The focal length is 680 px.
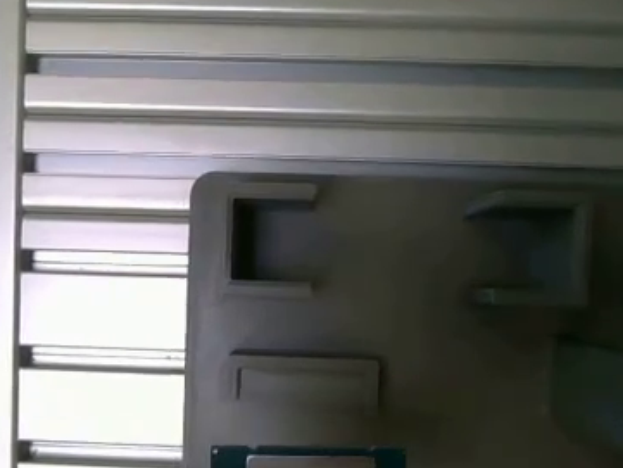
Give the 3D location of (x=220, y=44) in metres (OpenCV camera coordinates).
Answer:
(-0.037, -0.075, 0.281)

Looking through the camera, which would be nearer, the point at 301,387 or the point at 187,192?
the point at 301,387

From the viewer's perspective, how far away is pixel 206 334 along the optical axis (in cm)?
26.5

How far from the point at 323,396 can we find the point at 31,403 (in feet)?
0.397

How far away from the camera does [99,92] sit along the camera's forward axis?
0.908ft

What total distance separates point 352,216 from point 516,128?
7.5 centimetres

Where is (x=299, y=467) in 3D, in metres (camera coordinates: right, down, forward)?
(-0.003, 0.054, 0.155)

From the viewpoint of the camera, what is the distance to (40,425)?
267 millimetres

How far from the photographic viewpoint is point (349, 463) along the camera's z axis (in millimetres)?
157

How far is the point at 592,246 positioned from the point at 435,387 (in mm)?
83

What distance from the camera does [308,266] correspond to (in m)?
0.270

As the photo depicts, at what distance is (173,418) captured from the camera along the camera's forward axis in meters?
0.270

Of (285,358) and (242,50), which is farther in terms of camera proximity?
(242,50)

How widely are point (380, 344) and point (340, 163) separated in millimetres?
74

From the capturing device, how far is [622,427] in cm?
21.2

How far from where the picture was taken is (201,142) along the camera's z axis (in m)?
0.278

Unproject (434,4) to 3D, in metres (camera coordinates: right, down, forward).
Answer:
(0.048, -0.090, 0.287)

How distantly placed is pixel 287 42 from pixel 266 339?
0.119 m

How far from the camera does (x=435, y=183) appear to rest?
275mm

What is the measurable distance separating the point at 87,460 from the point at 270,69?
0.578ft

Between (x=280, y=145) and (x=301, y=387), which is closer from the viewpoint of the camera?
(x=301, y=387)
